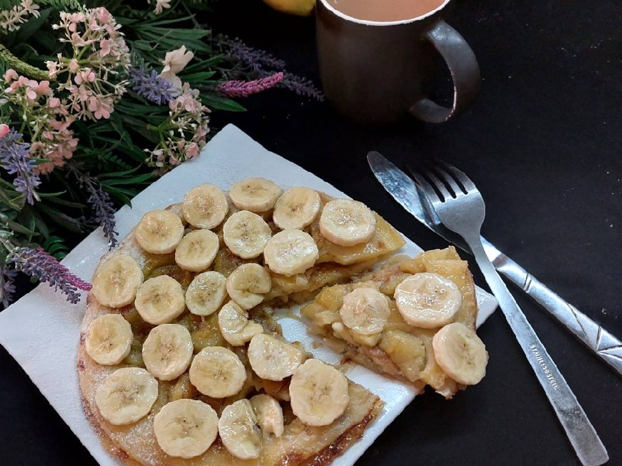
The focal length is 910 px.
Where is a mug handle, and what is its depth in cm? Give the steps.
Pixel: (458, 73)
Opposite edges: (446, 121), (455, 28)
Span in the image = sqrt((455 - 446)^2 + (121 - 28)^2) = 93 px
Physical span: about 5.2 cm
Depth = focal length * physical span / span in the image = 910 * 5.2 / 93 = 50.9 cm
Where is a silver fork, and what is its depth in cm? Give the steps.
Pixel: (469, 224)
Opposite edges: (436, 169), (598, 464)
Span in the image = sqrt((598 - 436)^2 + (464 - 169)^2) = 337 px
Physical span: about 18.4 cm
Depth = focal length * physical span / span in the image = 910 * 18.4 / 337 = 49.7 cm
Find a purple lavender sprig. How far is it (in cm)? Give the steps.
Pixel: (262, 67)
Opposite edges: (213, 42), (324, 97)
Span in the image = sqrt((324 - 213)^2 + (97 - 42)^2) = 124 px
Physical span: about 8.2 cm
Depth = focal length * physical span / span in the image = 910 * 8.2 / 124 = 60.2 cm
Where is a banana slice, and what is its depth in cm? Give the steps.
Pixel: (427, 300)
Opposite edges: (395, 296), (461, 304)
Span in the image = sqrt((461 - 395)^2 + (304 - 296)^2) = 66 px
Physical span: about 3.4 cm
Depth = focal length * physical span / span in the image = 910 * 3.4 / 66 = 46.9 cm
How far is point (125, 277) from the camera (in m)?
0.504
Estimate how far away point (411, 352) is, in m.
0.464
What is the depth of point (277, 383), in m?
0.474
